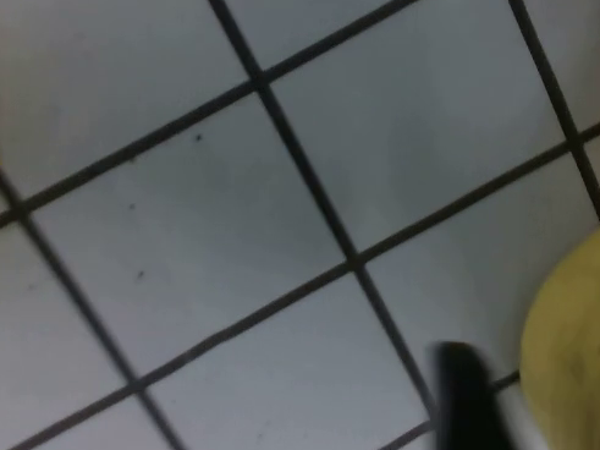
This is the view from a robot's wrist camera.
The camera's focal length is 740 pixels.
camera-to-point at (340, 407) distance: 0.154 m
the point at (441, 281) camera distance: 0.150 m
farther of the point at (477, 377) and the point at (551, 207): The point at (551, 207)
the point at (468, 177) camera depth: 0.146 m
the point at (152, 429) z-depth: 0.150 m
